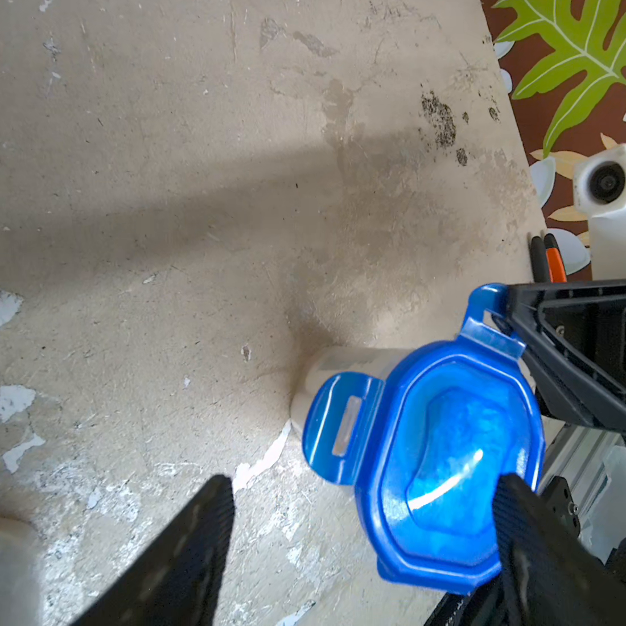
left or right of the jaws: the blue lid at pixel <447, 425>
right

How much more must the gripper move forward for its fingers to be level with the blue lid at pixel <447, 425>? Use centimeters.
~5 centimeters

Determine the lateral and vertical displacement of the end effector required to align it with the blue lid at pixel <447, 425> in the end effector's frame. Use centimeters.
3 centimeters right; 3 centimeters down

